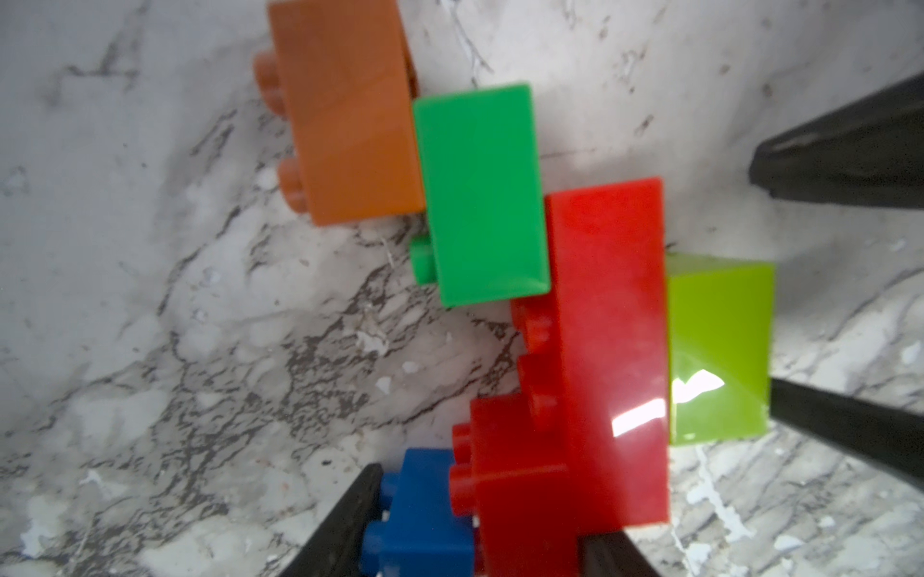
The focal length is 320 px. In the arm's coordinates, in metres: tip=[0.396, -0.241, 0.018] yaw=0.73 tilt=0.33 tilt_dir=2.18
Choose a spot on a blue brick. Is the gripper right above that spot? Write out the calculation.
Blue brick: at (421, 544)
Where the gripper would land: (465, 469)
Error right in the image ≈ -0.010 m
Error up in the image ≈ 0.008 m (measured in the arm's xy plane; from this camera angle, the point appears below the landing spot)
Image right, in the arm's axes = (cos(yaw), sin(yaw)) = (cos(0.73), sin(0.73)) = (0.745, 0.667)
Image up, in the arm's axes = (-sin(yaw), cos(yaw)) = (-0.667, 0.745)
Move = error right × image right + error up × image up = -0.010 × (0.745, 0.667) + 0.008 × (-0.667, 0.745) = (-0.013, -0.001) m
Goal = tip + move = (0.396, -0.241) + (-0.013, -0.001) = (0.383, -0.242) m
Distance to move = √((-0.013)² + (-0.001)²) = 0.013 m
Lined up (within 0.02 m)? 0.013 < 0.02, so yes
